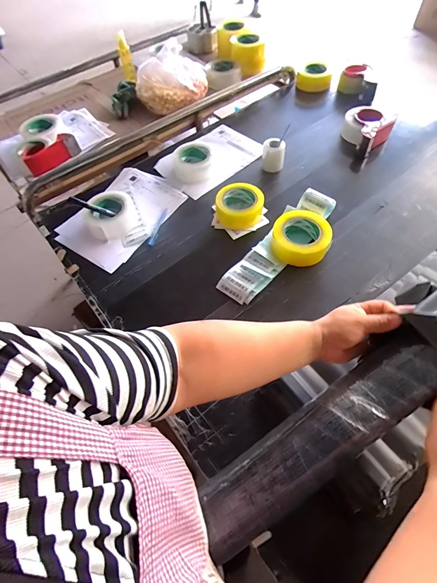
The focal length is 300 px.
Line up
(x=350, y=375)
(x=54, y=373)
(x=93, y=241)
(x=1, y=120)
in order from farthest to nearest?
(x=1, y=120)
(x=93, y=241)
(x=350, y=375)
(x=54, y=373)

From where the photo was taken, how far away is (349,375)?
43.1 centimetres

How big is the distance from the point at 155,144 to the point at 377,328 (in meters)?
0.837

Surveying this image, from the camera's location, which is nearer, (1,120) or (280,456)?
(280,456)

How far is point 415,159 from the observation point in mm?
845

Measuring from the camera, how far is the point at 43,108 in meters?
1.070

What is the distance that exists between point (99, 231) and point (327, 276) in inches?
21.50

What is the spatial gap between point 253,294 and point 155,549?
0.463m

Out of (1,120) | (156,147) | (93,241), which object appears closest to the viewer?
(93,241)

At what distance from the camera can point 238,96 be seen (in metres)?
1.013

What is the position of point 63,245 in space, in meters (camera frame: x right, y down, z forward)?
(-0.394, -0.118, 0.771)

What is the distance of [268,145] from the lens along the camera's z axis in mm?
808

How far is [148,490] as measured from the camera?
247mm

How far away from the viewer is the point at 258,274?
25.64 inches

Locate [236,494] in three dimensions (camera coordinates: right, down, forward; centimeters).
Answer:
(2.4, 25.9, 38.8)

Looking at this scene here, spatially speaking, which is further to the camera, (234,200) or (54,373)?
(234,200)

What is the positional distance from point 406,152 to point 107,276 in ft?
2.929

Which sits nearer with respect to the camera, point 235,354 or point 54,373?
point 54,373

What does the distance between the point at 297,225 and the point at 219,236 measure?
0.612 ft

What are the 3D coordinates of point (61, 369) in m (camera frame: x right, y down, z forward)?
(-0.124, 0.061, 0.239)

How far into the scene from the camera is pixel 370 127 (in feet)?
2.785

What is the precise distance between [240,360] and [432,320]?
0.812ft

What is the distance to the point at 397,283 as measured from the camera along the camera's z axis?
0.616 meters
